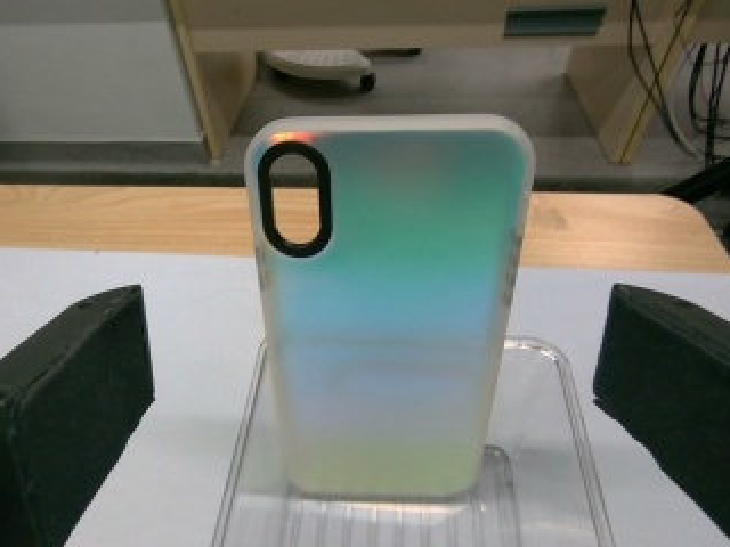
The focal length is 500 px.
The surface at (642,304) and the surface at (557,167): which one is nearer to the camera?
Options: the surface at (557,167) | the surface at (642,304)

the surface at (642,304)

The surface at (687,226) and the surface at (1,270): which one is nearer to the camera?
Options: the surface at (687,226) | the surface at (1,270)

the surface at (1,270)

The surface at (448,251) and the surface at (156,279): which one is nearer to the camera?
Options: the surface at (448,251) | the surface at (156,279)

the surface at (448,251)

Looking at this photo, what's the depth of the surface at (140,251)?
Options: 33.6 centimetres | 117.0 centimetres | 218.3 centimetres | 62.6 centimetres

33.6 centimetres

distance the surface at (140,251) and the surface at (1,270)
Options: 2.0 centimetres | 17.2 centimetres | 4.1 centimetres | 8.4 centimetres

8.4 centimetres

